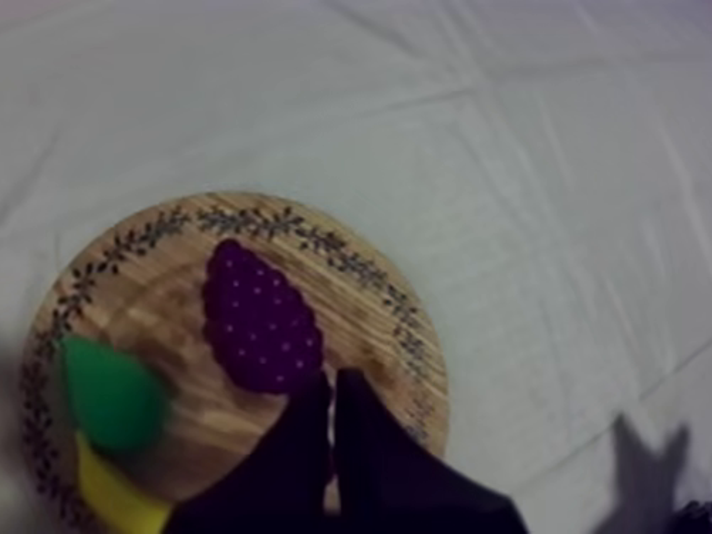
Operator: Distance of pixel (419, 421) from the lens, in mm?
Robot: Around 414 millimetres
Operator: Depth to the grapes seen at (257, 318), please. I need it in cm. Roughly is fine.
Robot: Around 36 centimetres
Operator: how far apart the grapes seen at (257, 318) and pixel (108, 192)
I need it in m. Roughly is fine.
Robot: Around 0.17 metres
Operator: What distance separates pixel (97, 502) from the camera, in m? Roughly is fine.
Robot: Around 0.32 metres
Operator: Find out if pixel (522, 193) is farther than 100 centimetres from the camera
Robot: No
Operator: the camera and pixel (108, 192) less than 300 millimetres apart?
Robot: No
